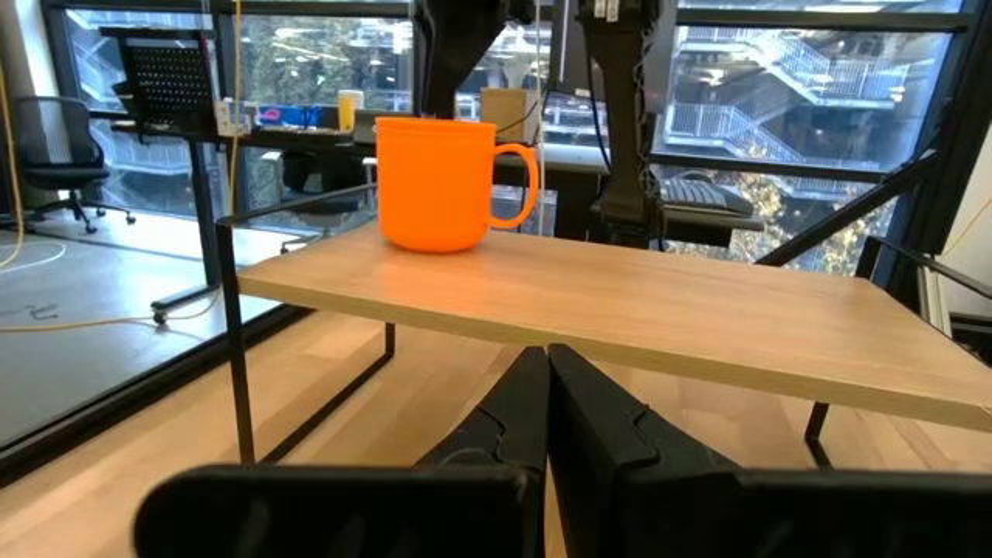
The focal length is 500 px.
How far sideways, vertically and forward or back is the mug @ (436, 154) from the tool tip? Report lengths in cm. Tell me briefly.
Roughly 5.4 cm to the left, 2.3 cm up and 24.9 cm forward.
